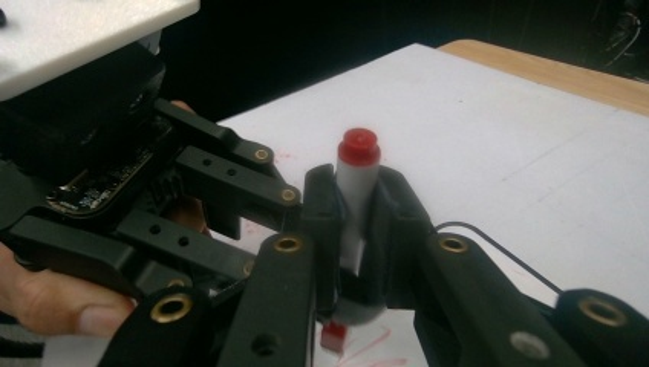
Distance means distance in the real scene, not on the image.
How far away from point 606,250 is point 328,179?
20.7 cm

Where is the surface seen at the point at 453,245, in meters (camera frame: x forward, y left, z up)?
(0.072, -0.028, -0.014)

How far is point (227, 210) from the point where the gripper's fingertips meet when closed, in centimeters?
6.5

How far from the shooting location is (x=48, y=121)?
9.3 cm

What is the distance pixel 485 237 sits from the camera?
8.61 inches

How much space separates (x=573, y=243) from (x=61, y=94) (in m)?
0.268

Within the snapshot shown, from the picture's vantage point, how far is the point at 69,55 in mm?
89

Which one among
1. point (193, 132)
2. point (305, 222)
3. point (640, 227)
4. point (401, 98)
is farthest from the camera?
point (401, 98)

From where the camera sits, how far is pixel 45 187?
109 mm

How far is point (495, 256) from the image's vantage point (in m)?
0.208

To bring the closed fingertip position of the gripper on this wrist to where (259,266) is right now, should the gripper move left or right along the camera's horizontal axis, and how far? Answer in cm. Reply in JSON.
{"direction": "left", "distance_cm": 2.1}

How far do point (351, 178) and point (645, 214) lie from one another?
9.46 inches

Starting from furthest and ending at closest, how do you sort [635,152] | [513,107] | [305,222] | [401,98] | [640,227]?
1. [401,98]
2. [513,107]
3. [635,152]
4. [640,227]
5. [305,222]

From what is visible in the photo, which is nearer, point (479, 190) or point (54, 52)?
point (54, 52)

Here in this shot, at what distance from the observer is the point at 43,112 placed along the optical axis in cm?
9.3

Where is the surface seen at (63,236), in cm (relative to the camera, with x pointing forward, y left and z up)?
(10.4, 8.2, -1.7)

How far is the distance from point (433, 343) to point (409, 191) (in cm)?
3.6

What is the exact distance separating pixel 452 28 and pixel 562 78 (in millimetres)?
989

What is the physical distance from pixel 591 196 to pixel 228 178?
0.820 ft

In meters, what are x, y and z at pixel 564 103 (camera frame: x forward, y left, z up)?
(0.324, -0.235, 0.079)

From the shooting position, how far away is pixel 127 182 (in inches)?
4.63

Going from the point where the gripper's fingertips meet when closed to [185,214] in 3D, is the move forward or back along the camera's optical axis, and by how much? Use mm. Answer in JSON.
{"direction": "forward", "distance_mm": 45}

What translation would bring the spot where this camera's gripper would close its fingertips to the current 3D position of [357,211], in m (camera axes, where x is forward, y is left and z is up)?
(-0.019, 0.000, -0.001)

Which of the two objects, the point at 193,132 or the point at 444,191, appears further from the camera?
the point at 444,191

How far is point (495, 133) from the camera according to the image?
0.305m

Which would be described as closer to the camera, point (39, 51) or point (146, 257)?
point (39, 51)

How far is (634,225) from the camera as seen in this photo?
0.212 metres
